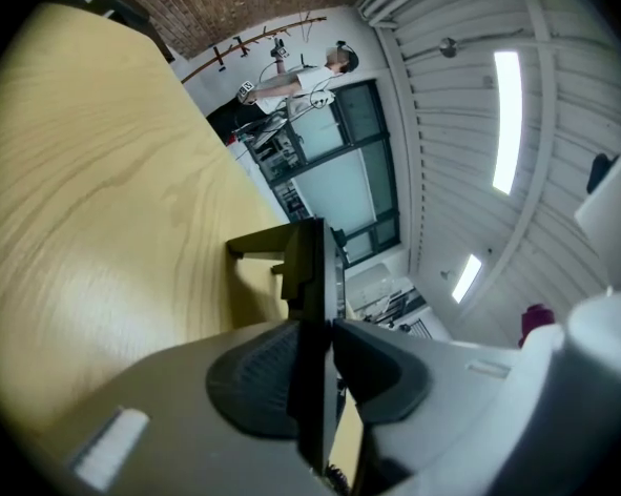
1. How far apart are the surface at (385, 293) and the surface at (260, 168) in real space, point to point?
Approximately 3.94 meters
2. The surface at (327, 185) or the surface at (355, 305): which one is nearer the camera?
The surface at (327, 185)
3. In this photo, does the surface at (389, 260) lie less than 2 meters from the point the shot was taken from?
No
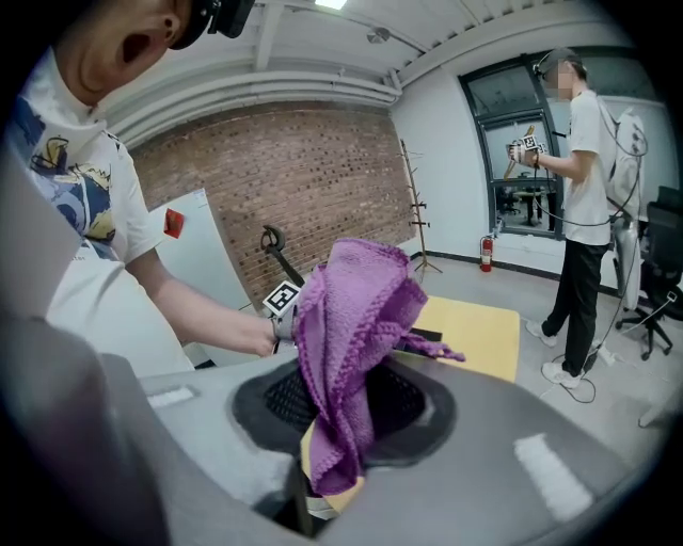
4. How far apart are the surface at (250, 162) and the surface at (259, 271) in real space, point to point?
Approximately 1.13 meters
5. The surface at (259, 271) or the surface at (448, 246): which one is nearer the camera?
The surface at (259, 271)
6. In this photo, does the surface at (287, 255) lie less than 0.8 meters from the point the shot was taken from?
No
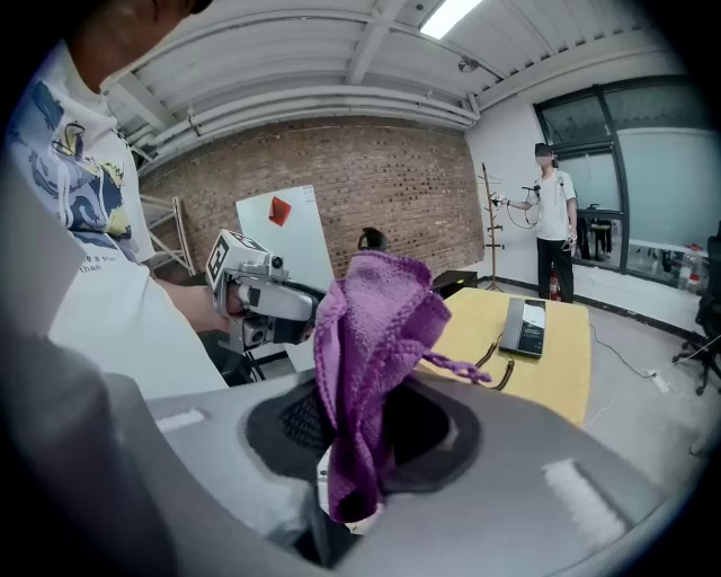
7. How far apart are the surface at (216, 225) and the surface at (255, 320) in real space, point to point?
Approximately 1.87 meters
8. The surface at (274, 274) or the surface at (339, 267): which one is nearer the camera?
The surface at (274, 274)
9. In this photo, does the surface at (216, 225) lie less than 0.6 meters from the point the shot was taken from?
No
